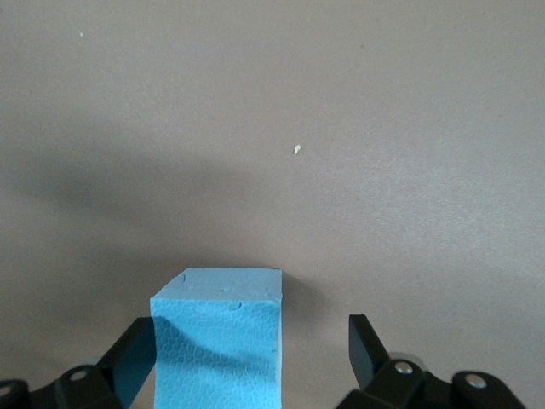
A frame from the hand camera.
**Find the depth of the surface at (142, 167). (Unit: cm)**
20.1 centimetres.

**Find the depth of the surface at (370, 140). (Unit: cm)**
19.9 centimetres.

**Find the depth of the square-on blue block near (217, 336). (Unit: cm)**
14.5 centimetres.

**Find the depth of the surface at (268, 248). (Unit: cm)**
20.3 centimetres.

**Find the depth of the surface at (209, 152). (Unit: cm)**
20.0 centimetres.

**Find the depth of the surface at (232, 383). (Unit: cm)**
14.6 centimetres.

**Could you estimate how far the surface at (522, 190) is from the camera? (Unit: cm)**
19.9 centimetres.

